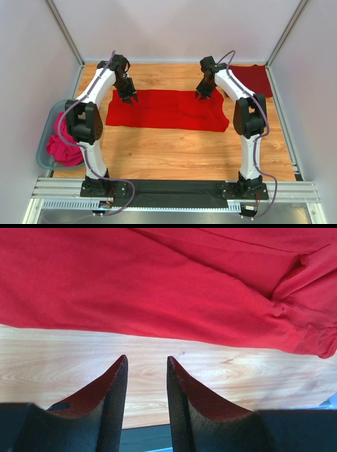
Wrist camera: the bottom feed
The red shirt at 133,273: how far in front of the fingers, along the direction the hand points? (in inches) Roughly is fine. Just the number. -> 4
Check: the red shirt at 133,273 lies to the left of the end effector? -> yes
